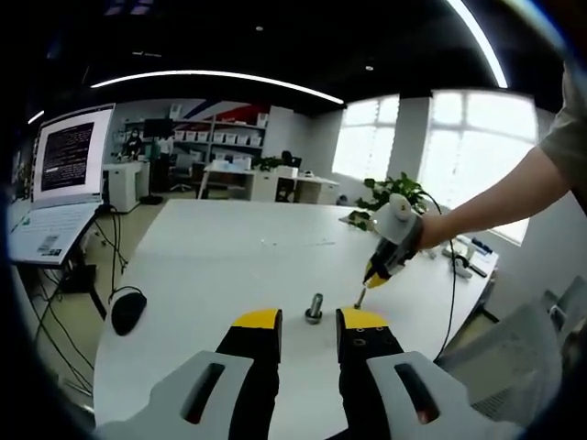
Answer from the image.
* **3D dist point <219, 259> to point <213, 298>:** 6.6 inches
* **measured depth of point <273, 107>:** 203.4 inches
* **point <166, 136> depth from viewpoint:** 115.7 inches
